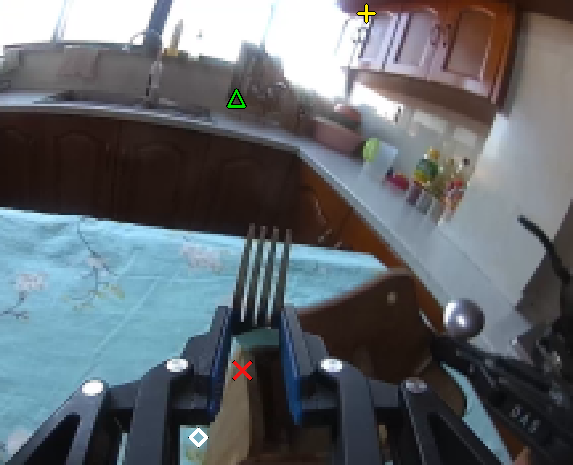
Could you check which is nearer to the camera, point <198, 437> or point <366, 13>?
Point <198, 437>
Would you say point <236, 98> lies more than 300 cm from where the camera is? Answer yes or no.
No
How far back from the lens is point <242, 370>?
Approx. 11.9 cm
